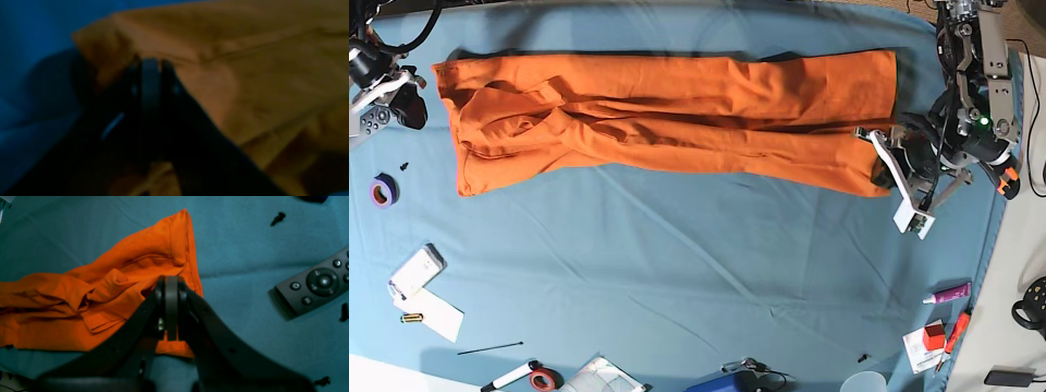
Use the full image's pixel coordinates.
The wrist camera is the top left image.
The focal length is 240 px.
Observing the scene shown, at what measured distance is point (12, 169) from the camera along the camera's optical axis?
0.155m

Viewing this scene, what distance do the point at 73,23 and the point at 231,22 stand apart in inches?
4.15

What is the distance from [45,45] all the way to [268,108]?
160 millimetres

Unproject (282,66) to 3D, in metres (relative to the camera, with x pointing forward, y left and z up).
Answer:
(0.173, -0.075, 0.022)

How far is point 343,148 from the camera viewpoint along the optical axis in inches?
7.21

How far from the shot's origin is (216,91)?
16.5 cm

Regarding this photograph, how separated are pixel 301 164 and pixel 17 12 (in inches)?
8.99

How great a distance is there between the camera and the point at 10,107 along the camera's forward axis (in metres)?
0.150

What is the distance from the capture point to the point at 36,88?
15.2cm

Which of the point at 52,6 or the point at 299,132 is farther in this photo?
the point at 299,132

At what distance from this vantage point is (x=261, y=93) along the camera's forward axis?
0.172m

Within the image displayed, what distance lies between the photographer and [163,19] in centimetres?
15.1

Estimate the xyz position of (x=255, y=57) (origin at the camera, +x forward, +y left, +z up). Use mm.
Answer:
(169, -55, 28)

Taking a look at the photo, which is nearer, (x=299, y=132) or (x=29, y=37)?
(x=29, y=37)

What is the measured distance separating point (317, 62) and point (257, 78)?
1.77 inches

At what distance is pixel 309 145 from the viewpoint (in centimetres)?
18.4
